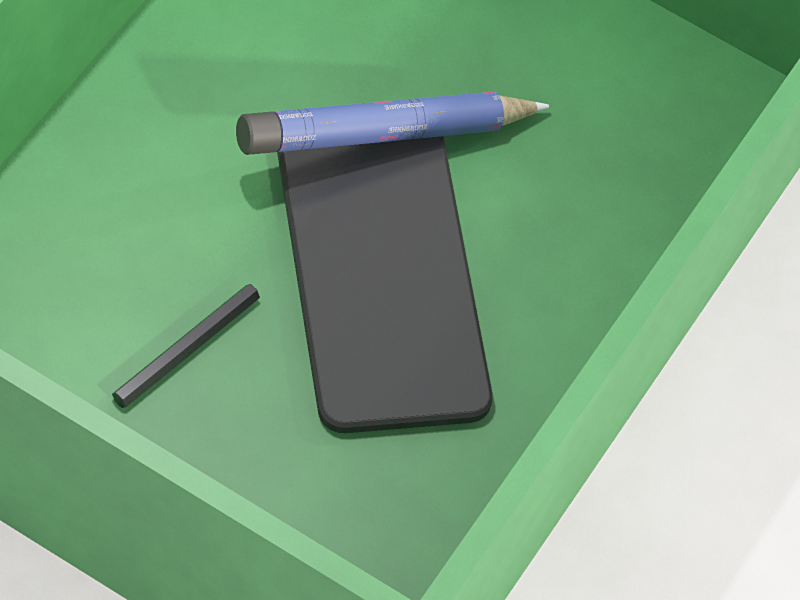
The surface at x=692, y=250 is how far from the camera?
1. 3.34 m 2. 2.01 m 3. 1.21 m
3
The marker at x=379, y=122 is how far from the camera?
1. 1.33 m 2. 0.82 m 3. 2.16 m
1
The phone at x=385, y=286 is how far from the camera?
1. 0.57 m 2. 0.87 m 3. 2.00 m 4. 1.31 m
4
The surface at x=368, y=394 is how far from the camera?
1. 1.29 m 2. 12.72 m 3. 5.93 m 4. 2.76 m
1
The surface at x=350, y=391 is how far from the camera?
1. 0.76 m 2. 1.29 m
2
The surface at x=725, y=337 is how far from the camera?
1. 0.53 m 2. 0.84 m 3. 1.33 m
3
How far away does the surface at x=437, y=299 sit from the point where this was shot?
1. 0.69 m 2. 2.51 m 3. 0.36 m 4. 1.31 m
4
